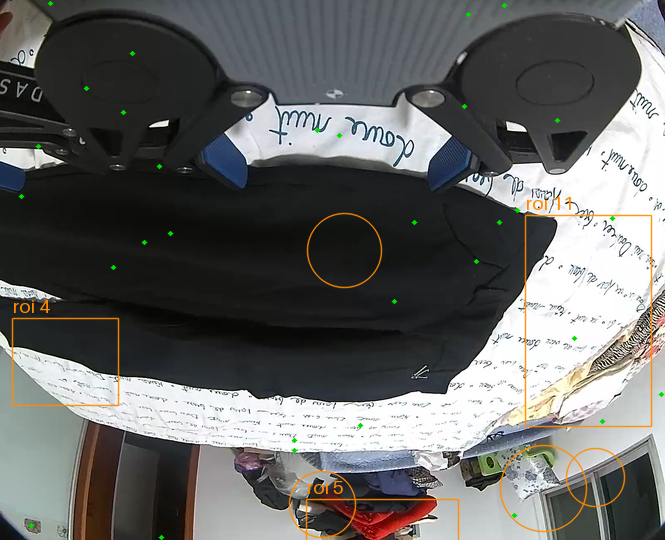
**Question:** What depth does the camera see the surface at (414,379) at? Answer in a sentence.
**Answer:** The surface at (414,379) lies at roughly 15.5 inches from the camera.

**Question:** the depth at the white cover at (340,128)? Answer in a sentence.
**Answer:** The depth of the white cover at (340,128) is 6.9 inches.

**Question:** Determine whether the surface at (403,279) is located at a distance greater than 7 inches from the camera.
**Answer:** yep

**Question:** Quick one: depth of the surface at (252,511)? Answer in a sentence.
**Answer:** From the viewpoint of this photo, the surface at (252,511) is 66.5 inches away.

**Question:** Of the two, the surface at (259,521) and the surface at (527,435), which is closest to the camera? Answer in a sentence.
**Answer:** From the camera's viewpoint, the closer of the surface at (259,521) and the surface at (527,435) is the surface at (527,435).

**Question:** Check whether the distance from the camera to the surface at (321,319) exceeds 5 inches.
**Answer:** yep

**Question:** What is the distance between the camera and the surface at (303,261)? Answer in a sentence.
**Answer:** The distance from the camera to the surface at (303,261) is 9.3 inches.

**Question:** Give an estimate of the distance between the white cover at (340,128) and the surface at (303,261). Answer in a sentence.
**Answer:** distance from the white cover at (340,128) to the surface at (303,261) is roughly 4.1 inches

